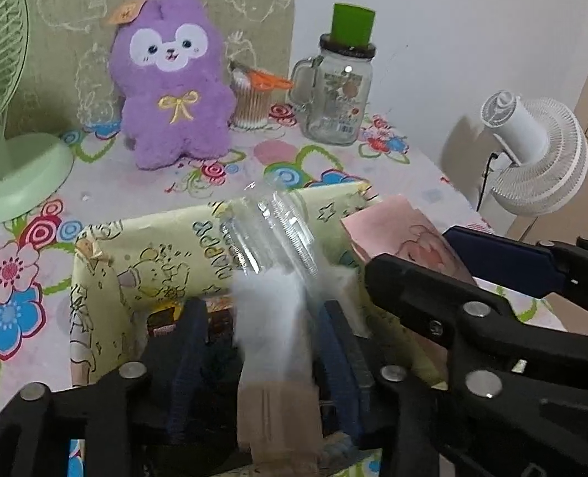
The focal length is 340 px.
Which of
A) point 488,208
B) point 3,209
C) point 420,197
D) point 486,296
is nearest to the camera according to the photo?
point 486,296

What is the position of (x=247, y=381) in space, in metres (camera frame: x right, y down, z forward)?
(-0.015, 0.051, 0.112)

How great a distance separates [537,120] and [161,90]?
2.438 feet

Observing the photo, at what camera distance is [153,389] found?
7.1cm

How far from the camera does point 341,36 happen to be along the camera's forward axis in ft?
1.147

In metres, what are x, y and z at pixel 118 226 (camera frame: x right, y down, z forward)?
(-0.099, -0.006, 0.174)

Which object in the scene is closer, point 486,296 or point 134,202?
point 486,296

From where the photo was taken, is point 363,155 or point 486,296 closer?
point 486,296

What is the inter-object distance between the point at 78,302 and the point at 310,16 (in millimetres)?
481

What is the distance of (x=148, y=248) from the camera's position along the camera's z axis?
0.633 feet

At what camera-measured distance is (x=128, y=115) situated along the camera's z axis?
0.329 metres

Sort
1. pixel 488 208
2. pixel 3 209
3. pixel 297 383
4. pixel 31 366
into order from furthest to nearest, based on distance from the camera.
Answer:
pixel 488 208 → pixel 3 209 → pixel 31 366 → pixel 297 383

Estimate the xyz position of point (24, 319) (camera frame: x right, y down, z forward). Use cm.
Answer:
(-22.2, 7.3, 21.4)

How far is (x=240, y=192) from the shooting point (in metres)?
0.357

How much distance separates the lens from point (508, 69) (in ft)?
2.113

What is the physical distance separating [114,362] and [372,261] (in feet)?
0.464

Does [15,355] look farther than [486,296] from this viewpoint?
Yes

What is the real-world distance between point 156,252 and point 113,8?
0.354m

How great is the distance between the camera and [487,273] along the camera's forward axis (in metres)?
0.123

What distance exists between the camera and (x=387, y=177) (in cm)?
41.4

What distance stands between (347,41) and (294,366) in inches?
14.59

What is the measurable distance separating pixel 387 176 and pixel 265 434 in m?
0.370

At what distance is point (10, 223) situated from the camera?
0.275 m
